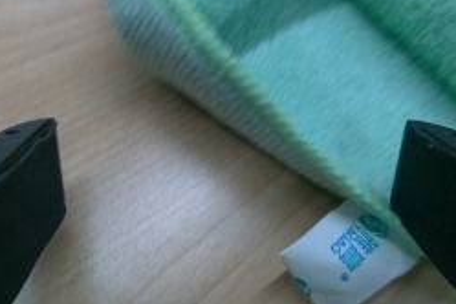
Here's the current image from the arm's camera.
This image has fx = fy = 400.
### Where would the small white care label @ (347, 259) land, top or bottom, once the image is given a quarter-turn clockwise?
bottom

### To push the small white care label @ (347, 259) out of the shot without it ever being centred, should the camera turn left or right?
left

